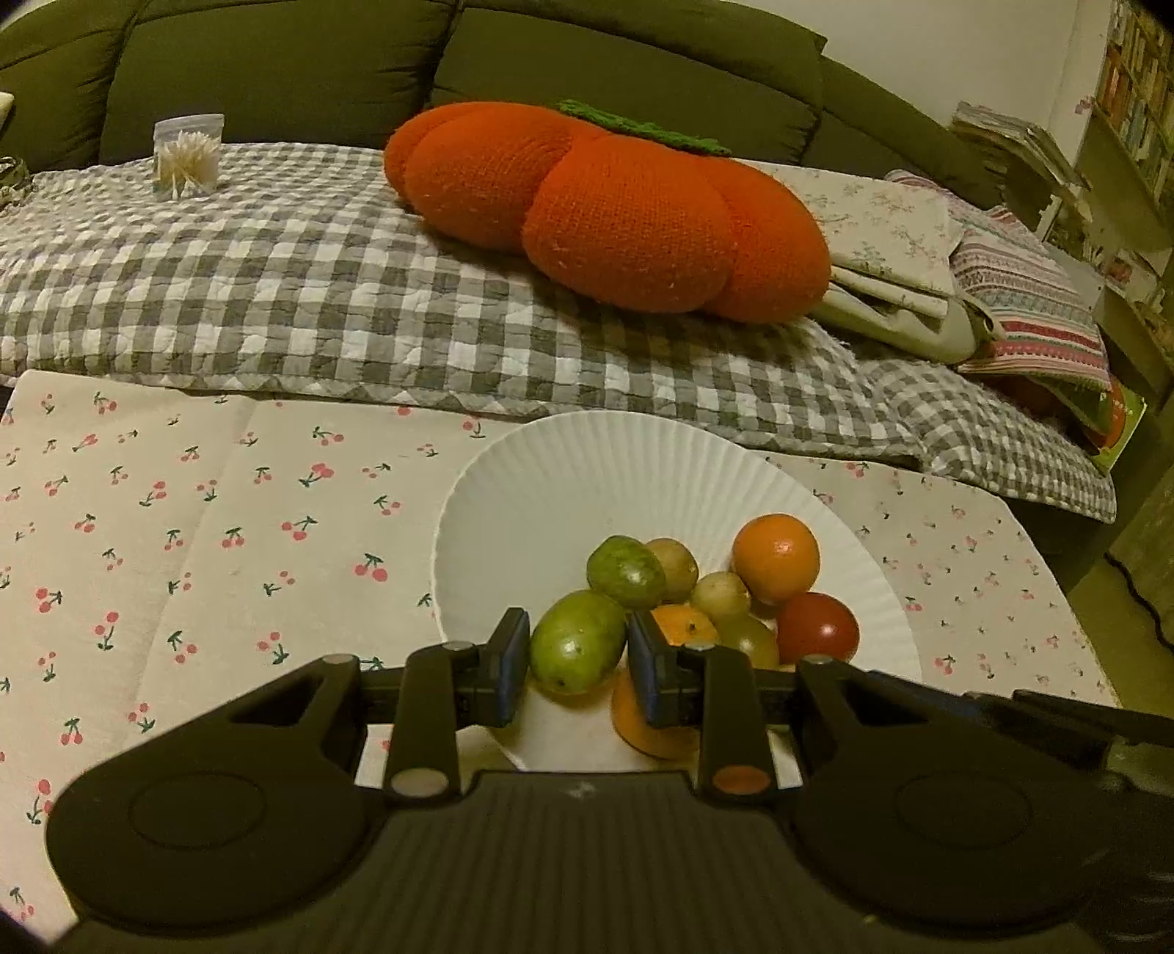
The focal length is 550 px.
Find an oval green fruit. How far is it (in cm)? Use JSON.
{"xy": [577, 654], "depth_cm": 14.9}
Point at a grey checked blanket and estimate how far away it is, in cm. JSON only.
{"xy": [294, 294], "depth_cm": 26.8}
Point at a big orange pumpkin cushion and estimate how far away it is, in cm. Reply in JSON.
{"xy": [610, 213], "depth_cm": 27.4}
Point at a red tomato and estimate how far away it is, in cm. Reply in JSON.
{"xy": [817, 626], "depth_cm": 19.6}
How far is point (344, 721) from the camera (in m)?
0.08
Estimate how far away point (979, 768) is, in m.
0.05
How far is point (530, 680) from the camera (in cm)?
16.1
